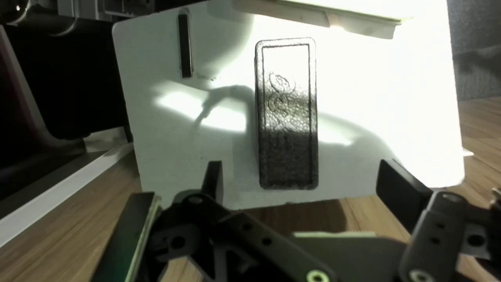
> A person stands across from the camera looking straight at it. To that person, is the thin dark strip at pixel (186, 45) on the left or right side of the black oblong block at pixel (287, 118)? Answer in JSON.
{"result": "right"}
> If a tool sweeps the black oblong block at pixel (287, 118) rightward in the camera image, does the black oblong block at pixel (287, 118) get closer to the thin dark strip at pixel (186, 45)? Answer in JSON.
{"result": "no"}
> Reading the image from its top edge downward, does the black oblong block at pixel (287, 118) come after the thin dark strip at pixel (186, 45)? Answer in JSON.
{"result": "yes"}
